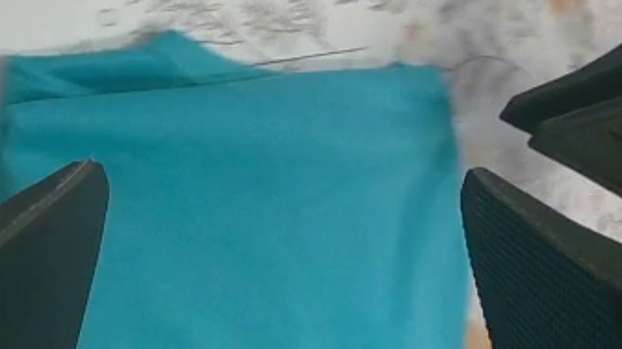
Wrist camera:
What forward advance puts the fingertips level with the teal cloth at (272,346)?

1.6 centimeters

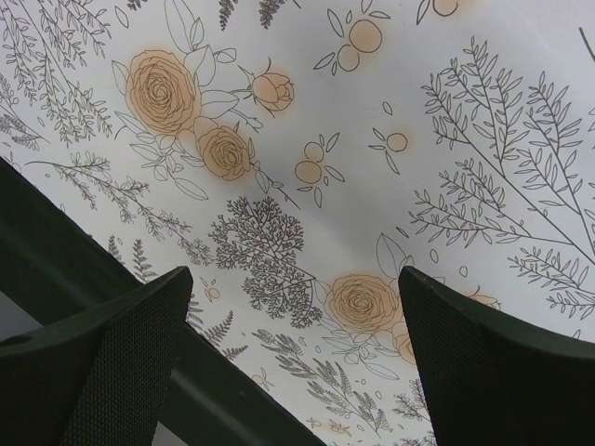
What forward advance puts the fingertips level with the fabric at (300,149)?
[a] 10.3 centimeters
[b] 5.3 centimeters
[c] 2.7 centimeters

b

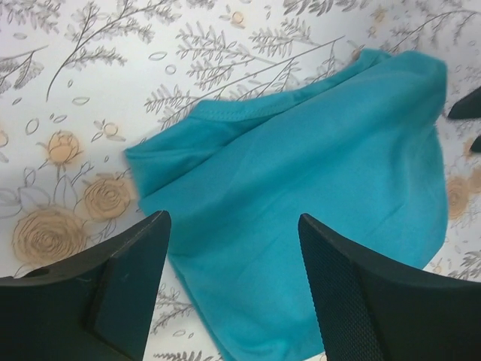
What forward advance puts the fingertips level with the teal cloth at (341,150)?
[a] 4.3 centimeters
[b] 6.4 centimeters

b

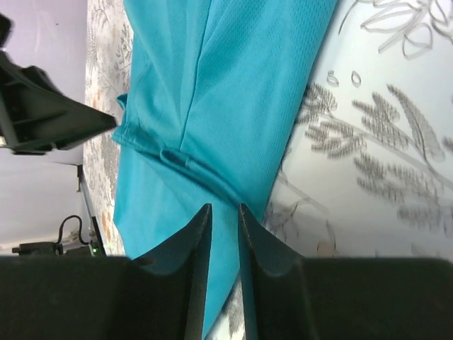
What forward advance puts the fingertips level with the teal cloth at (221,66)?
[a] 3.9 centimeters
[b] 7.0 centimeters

b

